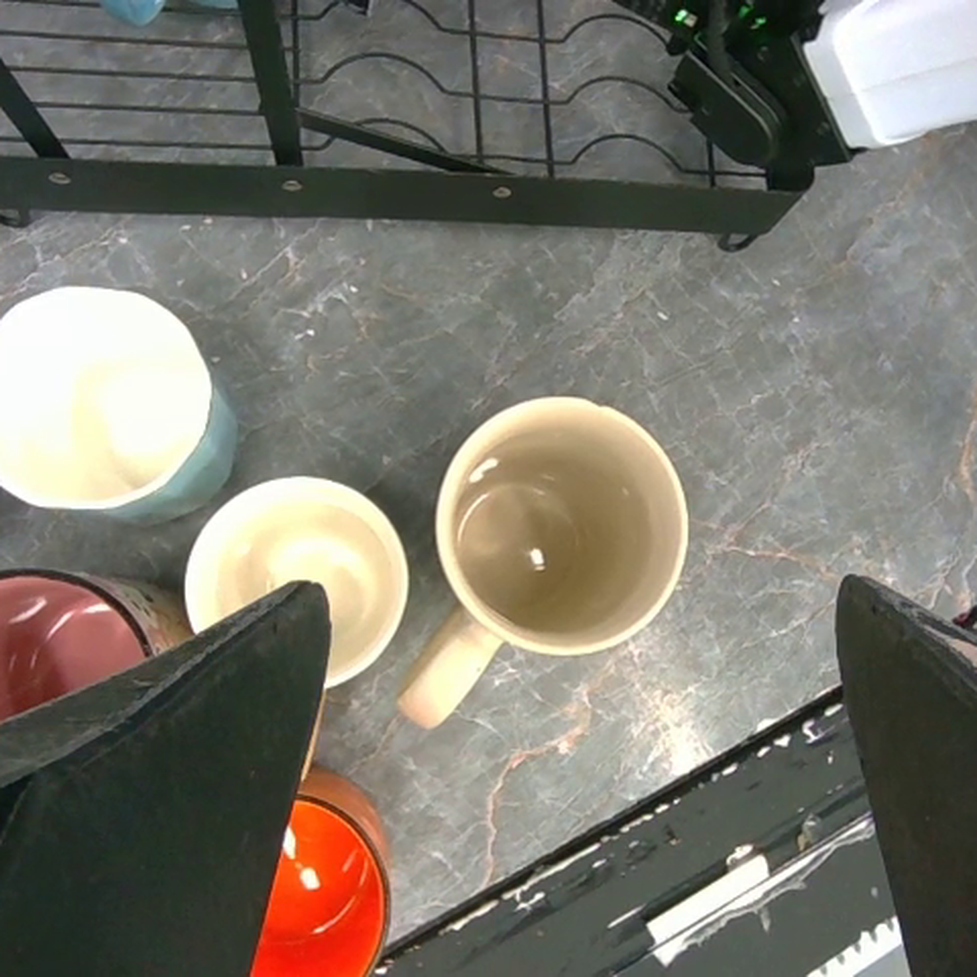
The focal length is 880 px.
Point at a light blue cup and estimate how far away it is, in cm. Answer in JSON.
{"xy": [82, 397], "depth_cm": 38.7}
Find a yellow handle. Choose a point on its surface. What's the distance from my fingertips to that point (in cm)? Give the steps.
Where the fingertips would meet: pixel (578, 602), depth ≈ 14.9 cm
Yellow handle: pixel (458, 652), depth ≈ 31.4 cm
Ahead = object depth - fingertip depth = 31.4 - 14.9 = 16.5 cm
Right of the fingertips ≈ -4.5 cm
Down from the fingertips ≈ 3.9 cm
Straight-line distance = √(ahead² + right² + down²) = √(16.5² + (-4.5)² + 3.9²) = 17.5 cm
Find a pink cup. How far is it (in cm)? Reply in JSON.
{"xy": [33, 631], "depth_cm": 38.2}
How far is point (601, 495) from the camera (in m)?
0.395
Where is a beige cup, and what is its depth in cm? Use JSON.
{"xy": [560, 497], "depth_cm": 44.2}
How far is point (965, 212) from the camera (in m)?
0.539
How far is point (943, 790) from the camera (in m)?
0.104
